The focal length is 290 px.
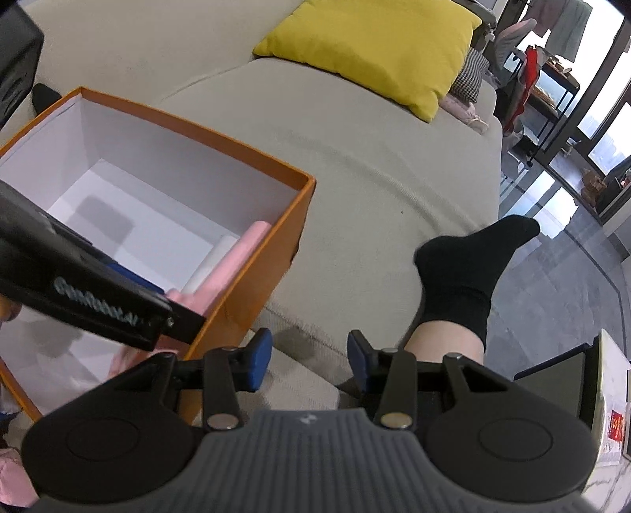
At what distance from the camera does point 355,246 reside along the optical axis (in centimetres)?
30.8

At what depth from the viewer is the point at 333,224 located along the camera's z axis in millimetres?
316

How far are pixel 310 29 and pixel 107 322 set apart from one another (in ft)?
2.264

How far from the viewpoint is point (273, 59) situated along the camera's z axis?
1.796ft

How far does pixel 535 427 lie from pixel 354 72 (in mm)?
622

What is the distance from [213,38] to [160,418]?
662 millimetres

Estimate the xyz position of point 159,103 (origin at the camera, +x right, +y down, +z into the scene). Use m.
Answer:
(-0.269, -0.288, 0.422)

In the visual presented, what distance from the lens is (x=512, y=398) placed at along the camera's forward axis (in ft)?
0.181

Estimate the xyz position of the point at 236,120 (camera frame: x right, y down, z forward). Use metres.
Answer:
(-0.107, -0.213, 0.391)

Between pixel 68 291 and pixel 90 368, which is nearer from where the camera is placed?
pixel 68 291

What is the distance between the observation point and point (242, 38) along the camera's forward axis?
50.9 cm

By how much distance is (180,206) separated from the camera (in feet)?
0.923

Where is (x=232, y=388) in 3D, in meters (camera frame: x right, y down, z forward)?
(-0.020, 0.032, 0.069)

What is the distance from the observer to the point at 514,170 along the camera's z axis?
1502 mm

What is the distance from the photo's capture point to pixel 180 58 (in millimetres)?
418

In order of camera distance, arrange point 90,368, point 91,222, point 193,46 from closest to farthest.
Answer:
point 90,368, point 91,222, point 193,46

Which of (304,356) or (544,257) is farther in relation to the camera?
(544,257)

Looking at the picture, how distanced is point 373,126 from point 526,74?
121.5 centimetres

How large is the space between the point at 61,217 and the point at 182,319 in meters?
0.270

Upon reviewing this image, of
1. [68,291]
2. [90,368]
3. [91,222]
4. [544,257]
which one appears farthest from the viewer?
[544,257]

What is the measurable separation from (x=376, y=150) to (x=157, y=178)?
0.983 feet

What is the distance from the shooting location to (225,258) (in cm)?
20.0

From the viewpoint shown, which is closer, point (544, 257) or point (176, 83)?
point (176, 83)
